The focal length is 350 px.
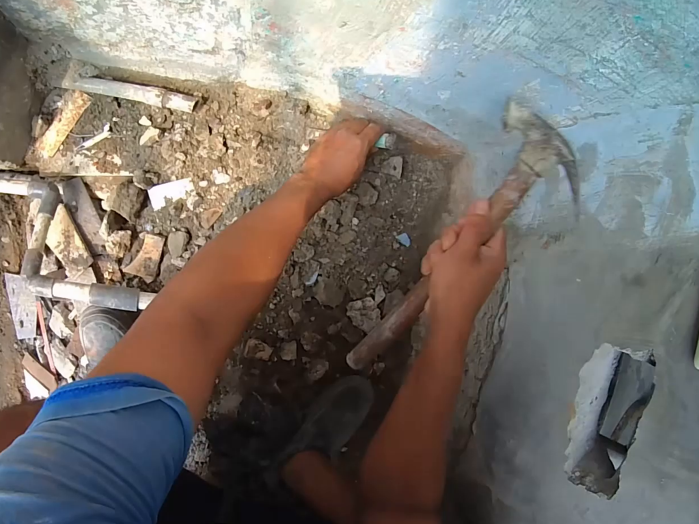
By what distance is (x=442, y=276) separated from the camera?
1.019 ft

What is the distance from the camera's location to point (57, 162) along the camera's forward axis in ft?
1.43

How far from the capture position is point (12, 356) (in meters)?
0.43

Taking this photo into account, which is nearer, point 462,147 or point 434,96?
point 434,96

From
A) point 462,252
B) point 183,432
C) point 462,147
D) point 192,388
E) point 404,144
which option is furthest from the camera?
point 404,144

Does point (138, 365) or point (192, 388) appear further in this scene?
point (192, 388)

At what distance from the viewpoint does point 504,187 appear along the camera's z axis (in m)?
0.29

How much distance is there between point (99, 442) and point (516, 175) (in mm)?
369

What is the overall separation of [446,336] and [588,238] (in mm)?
193

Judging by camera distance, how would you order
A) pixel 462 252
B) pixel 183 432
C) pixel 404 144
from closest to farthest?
1. pixel 183 432
2. pixel 462 252
3. pixel 404 144

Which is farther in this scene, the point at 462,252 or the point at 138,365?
the point at 462,252

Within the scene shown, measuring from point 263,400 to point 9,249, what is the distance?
1.924 feet

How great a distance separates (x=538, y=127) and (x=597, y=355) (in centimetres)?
21.9

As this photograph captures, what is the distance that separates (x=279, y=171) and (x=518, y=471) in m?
0.54

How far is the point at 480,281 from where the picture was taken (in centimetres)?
29.8

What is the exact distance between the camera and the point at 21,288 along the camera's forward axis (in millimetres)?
430

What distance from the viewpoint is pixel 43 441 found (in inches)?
4.19

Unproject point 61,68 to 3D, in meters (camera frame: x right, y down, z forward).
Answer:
(-0.452, -0.348, 0.363)

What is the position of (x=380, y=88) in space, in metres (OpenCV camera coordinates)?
(0.049, -0.223, 0.410)

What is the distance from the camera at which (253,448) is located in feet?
1.68

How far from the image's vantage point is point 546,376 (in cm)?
32.9

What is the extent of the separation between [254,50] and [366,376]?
1.813ft

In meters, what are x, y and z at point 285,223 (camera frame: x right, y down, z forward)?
(-0.064, -0.040, 0.349)
